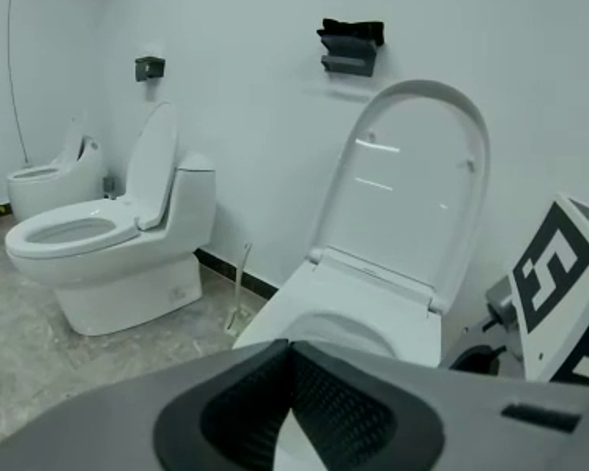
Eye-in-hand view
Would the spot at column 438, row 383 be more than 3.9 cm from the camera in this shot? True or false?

True

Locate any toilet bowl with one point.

column 331, row 315

